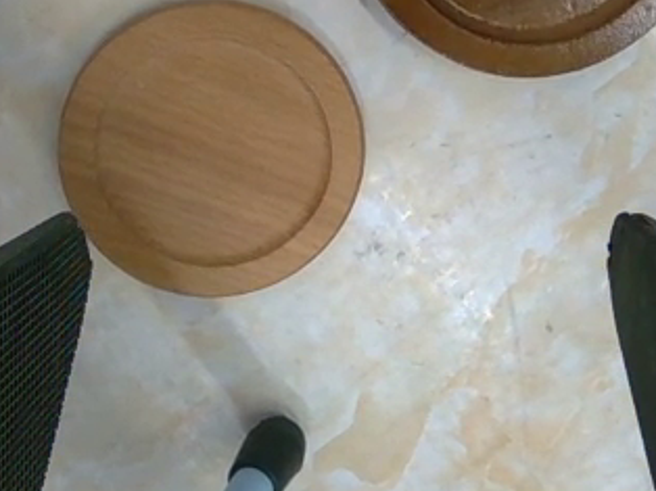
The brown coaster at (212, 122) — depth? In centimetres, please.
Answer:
26.8
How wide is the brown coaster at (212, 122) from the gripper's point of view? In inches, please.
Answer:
3.5
